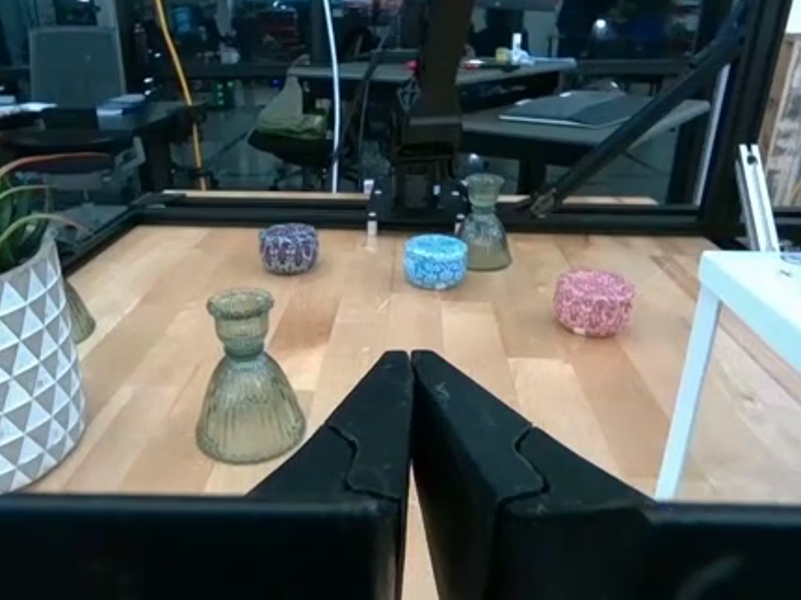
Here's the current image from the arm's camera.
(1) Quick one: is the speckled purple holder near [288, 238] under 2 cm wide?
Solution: No.
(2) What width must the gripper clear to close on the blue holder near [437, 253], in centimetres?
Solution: 6.0 cm.
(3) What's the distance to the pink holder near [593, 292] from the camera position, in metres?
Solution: 0.496 m.
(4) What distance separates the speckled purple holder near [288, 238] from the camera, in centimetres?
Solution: 62.8 cm.
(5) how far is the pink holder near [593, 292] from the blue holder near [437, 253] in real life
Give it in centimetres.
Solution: 15.1 cm.
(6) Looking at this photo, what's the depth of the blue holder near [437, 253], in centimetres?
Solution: 58.6 cm.
